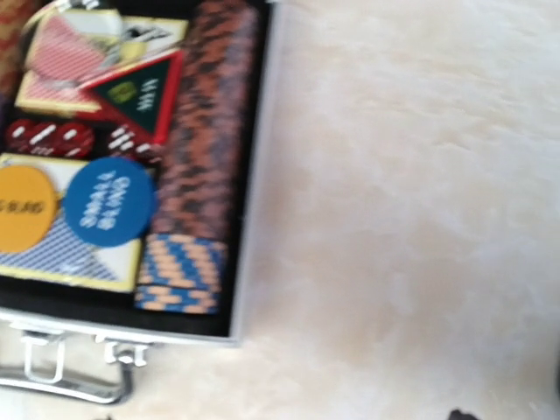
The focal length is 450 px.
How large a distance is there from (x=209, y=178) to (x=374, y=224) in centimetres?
10.5

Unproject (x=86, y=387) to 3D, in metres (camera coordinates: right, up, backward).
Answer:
(-0.101, -0.094, -0.218)

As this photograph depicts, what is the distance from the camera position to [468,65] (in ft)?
0.979

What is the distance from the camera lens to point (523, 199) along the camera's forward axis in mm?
276

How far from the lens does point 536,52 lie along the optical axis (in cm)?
31.0

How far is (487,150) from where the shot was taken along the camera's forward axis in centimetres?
28.2

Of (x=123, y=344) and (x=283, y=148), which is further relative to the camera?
(x=283, y=148)

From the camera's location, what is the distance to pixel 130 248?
0.723 feet

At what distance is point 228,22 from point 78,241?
0.145m

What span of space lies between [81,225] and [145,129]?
0.060 m

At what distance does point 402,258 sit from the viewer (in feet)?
0.848

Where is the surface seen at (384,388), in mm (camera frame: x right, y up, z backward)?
(62, -101, -239)

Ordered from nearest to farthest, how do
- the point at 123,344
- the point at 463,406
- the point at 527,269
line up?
the point at 123,344, the point at 463,406, the point at 527,269

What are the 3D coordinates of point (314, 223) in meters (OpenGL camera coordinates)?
(0.023, -0.008, -0.259)

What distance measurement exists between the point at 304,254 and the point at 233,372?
77 millimetres

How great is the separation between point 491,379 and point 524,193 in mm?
124

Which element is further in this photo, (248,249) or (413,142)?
(413,142)

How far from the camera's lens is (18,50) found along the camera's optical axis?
23.6 cm

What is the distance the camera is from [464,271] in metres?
0.260

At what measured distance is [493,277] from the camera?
0.261 meters

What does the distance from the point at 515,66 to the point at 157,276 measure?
0.958 feet

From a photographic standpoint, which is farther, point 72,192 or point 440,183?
point 440,183

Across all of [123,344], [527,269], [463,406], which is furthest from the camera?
[527,269]
